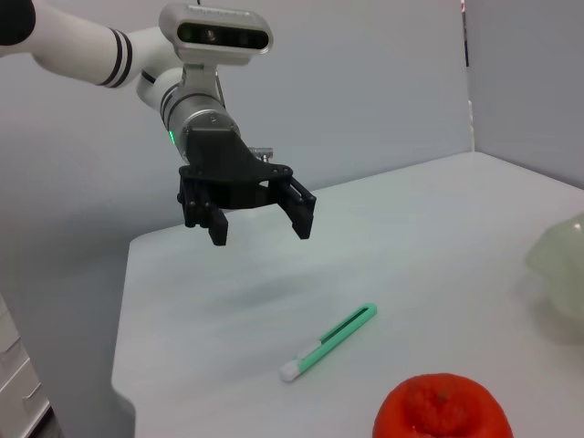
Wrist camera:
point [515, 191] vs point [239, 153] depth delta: 11.7 inches
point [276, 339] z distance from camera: 20.5 inches
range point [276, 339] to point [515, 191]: 16.5 inches
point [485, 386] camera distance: 16.3 inches
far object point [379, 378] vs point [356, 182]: point [356, 182]
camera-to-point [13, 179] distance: 31.3 inches
